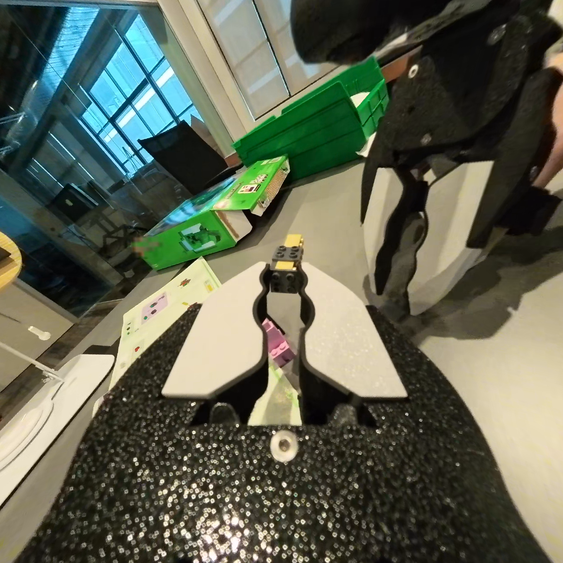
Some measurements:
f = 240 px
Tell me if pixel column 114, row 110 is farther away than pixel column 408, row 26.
Yes.

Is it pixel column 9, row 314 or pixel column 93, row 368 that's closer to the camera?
Pixel column 93, row 368.

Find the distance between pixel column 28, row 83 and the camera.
3.32 m.

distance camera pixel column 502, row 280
0.16 m.

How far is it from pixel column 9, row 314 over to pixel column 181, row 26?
4.16 m.

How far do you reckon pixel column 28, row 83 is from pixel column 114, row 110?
1.04 m.

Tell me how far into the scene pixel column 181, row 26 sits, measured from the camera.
3.16 m.

